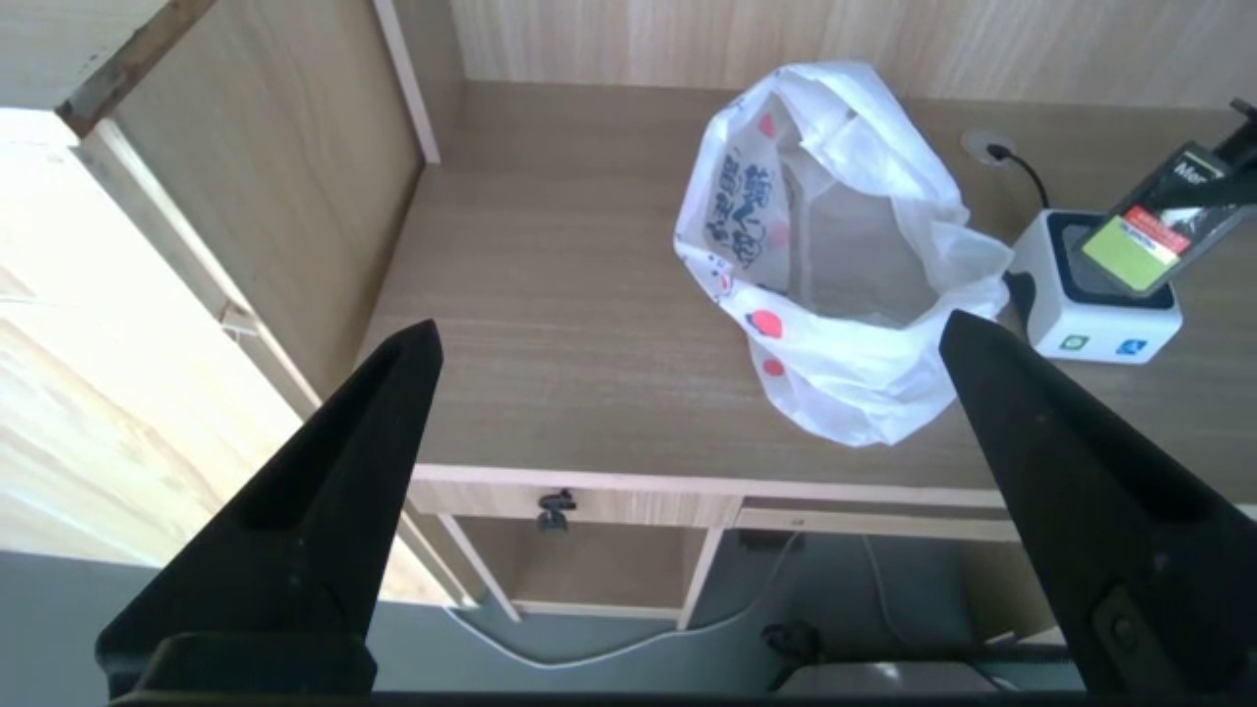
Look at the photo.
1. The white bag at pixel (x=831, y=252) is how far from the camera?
59.3 centimeters.
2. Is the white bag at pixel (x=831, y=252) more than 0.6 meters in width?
No.
